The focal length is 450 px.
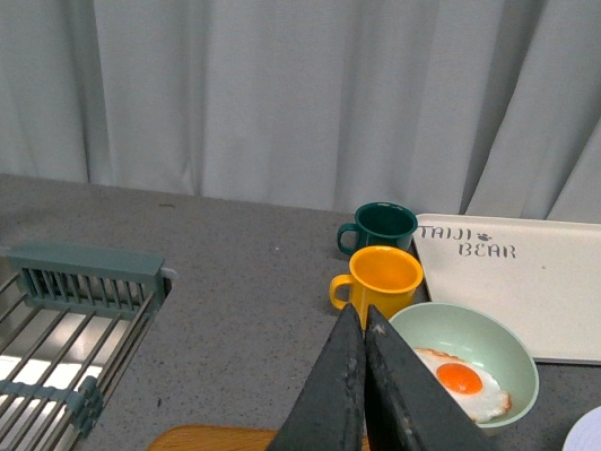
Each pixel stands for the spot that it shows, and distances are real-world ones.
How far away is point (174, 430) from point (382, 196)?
0.442 meters

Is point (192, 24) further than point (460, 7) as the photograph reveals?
Yes

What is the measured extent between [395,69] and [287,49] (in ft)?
0.463

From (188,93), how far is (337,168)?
238mm

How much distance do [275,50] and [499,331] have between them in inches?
16.71

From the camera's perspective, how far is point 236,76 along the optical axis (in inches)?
23.86

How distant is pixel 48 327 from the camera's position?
55.0cm

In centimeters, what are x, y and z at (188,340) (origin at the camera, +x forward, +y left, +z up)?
(46.4, 11.5, -11.8)

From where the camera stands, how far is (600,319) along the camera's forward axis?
515mm

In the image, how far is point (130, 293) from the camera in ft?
1.886

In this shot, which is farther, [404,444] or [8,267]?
[8,267]

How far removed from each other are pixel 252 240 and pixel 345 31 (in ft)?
0.970

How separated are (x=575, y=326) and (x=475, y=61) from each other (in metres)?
0.337

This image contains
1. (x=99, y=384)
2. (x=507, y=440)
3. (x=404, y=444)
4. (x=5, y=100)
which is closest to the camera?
(x=404, y=444)

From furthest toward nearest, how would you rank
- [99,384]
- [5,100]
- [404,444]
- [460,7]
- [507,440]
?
[5,100], [460,7], [99,384], [507,440], [404,444]

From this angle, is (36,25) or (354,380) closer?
(354,380)

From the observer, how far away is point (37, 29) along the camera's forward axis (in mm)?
608

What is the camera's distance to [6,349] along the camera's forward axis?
51.8 cm

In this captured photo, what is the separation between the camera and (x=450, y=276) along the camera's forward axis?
573 mm

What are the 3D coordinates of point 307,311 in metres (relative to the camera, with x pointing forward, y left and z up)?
(0.508, -0.008, -0.097)

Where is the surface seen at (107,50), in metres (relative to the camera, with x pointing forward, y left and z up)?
(0.594, 0.250, 0.228)

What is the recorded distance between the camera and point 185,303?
513 mm

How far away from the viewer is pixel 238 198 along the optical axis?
71.7 cm
